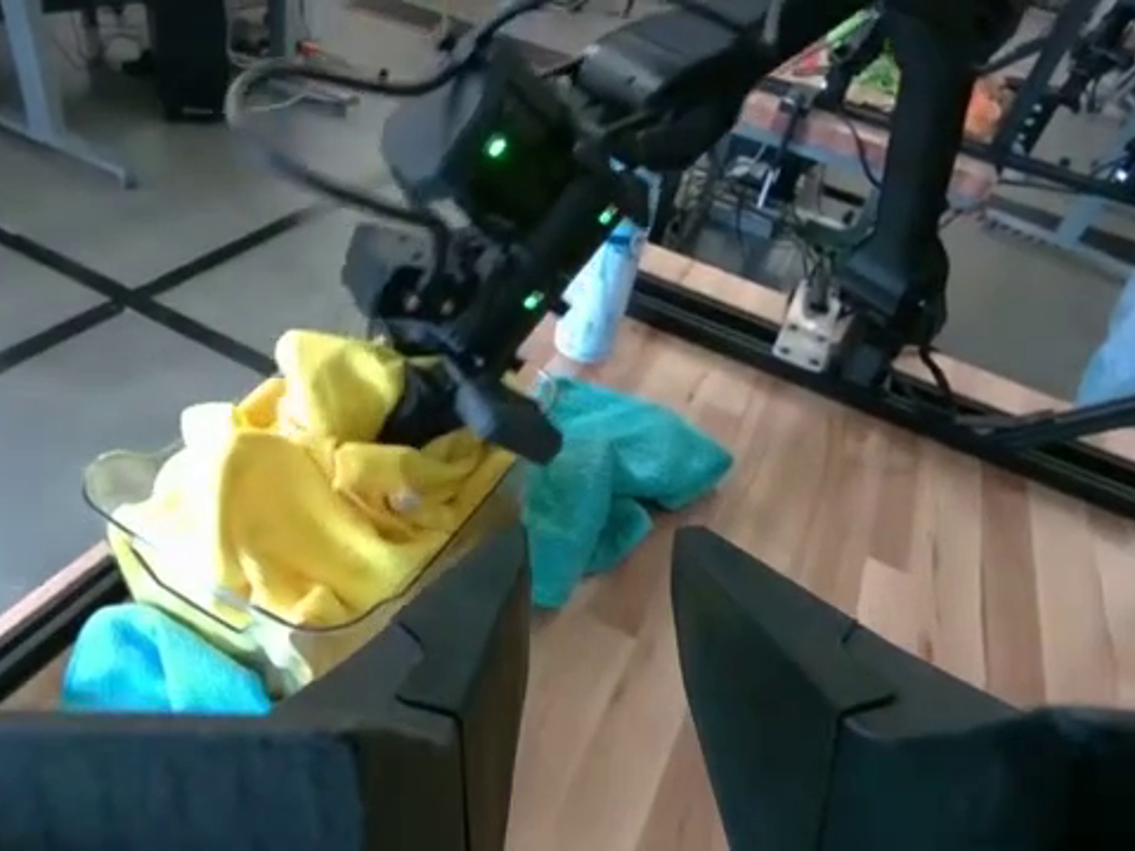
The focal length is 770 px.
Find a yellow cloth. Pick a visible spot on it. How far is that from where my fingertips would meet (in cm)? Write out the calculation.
Where the fingertips would meet: pixel (610, 567), depth ≈ 11.0 cm
Yellow cloth: pixel (315, 511), depth ≈ 37.8 cm
Forward = object depth − fingertip depth = 37.8 − 11.0 = 26.8 cm
Right of the fingertips ≈ -12.1 cm
Down from the fingertips ≈ 2.0 cm
Straight-line distance = √(forward² + right² + down²) = √(26.8² + (-12.1)² + 2.0²) = 29.5 cm
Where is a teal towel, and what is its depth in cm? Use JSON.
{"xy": [637, 459], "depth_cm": 57.1}
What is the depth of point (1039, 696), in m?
0.517
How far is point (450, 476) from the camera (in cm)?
42.1
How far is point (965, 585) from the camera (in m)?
0.588
